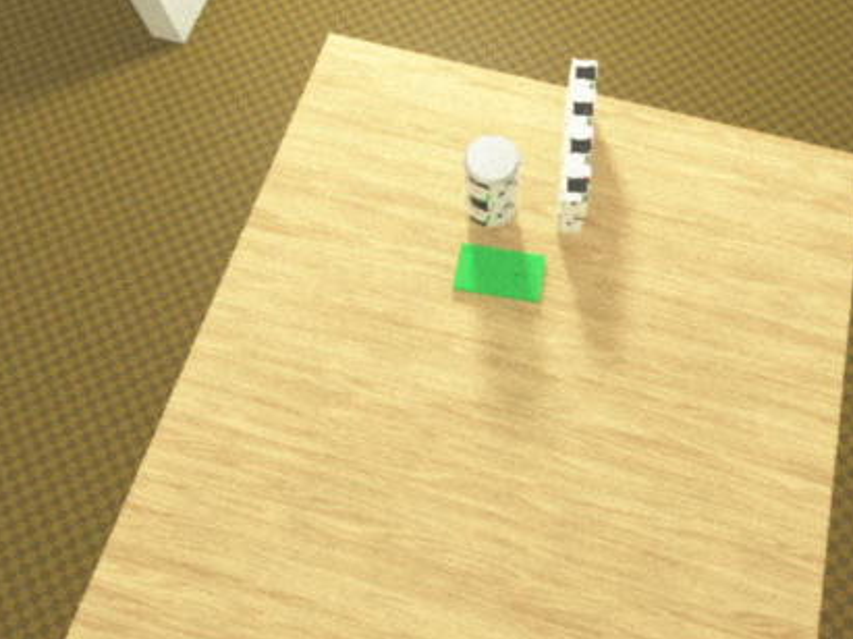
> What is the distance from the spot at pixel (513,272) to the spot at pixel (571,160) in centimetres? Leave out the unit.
15.5
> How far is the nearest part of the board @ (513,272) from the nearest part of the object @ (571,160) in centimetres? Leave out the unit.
4.0
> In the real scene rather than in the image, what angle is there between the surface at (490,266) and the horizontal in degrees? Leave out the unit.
0
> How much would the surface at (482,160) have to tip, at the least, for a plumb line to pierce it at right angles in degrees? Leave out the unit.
0
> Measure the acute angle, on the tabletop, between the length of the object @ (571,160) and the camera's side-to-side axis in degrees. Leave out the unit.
82
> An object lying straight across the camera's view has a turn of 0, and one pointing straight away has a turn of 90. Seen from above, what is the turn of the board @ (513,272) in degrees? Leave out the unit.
11
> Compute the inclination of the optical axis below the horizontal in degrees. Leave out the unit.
71
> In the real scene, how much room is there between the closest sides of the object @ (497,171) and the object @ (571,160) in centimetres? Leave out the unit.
5.5
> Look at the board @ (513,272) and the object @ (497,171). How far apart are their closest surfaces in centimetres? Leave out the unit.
2.9
